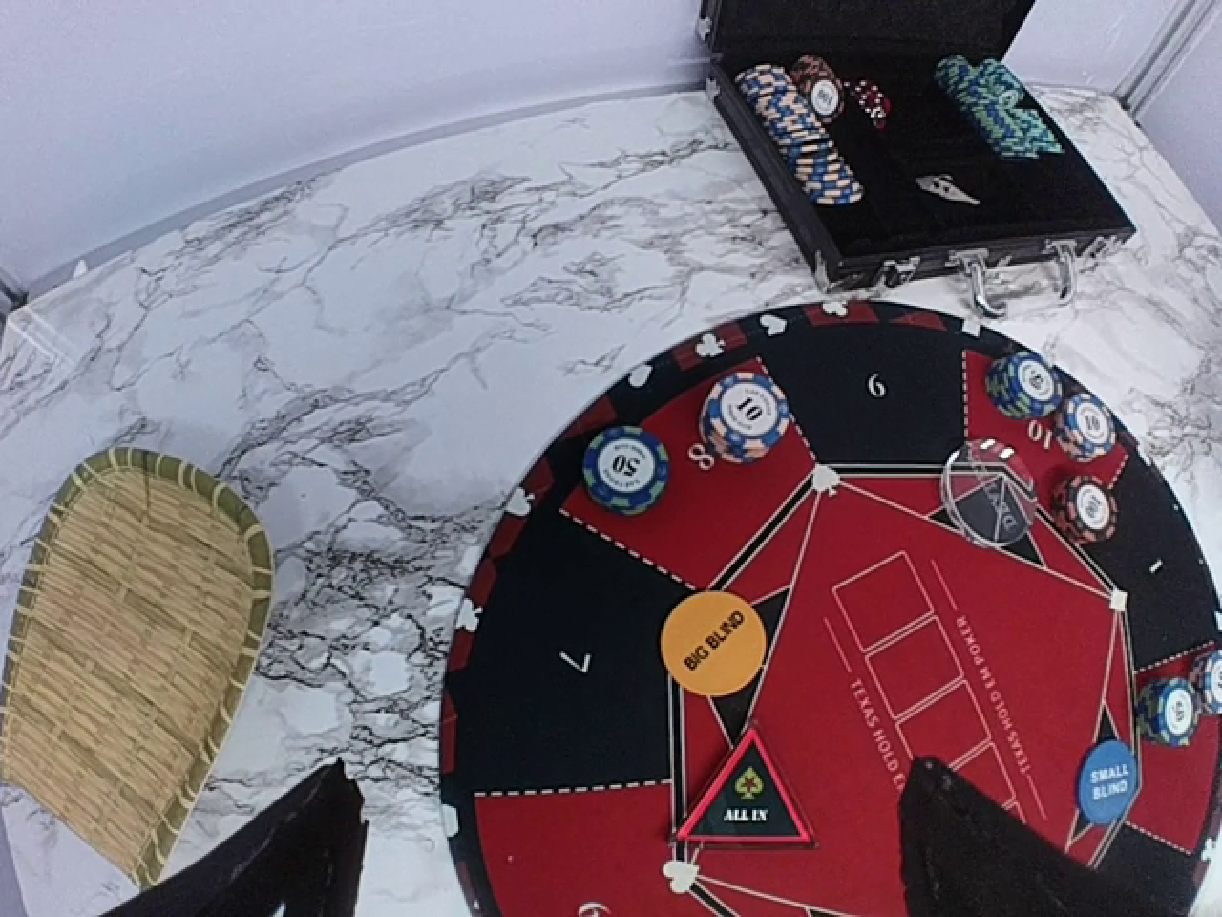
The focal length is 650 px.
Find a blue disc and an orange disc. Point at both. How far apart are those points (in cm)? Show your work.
Blue disc: pixel (1108, 782), depth ≈ 25.8 cm
Orange disc: pixel (711, 646), depth ≈ 28.5 cm
Offset in the image plane ≈ 24.6 cm
Depth offset = 28.5 − 25.8 = 2.7 cm
Distance = √(offset in the image plane² + depth offset²) = √(24.6² + 2.7²) = 24.7 cm
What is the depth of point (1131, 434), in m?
0.339
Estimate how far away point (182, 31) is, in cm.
26.9
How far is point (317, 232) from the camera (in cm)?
36.9
